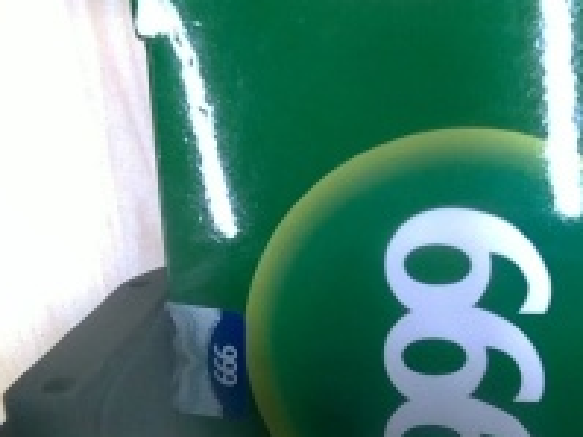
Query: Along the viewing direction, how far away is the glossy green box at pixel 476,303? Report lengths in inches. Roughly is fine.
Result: 3 inches
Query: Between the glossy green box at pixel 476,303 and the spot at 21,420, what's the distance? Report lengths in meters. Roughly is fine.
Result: 0.05 meters
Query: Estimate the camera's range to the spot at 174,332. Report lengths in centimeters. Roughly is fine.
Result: 8 centimeters
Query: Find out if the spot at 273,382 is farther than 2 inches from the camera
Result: yep
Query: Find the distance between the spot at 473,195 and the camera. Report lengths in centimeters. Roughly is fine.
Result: 7 centimeters
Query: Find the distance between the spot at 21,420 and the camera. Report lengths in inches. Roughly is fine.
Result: 3 inches
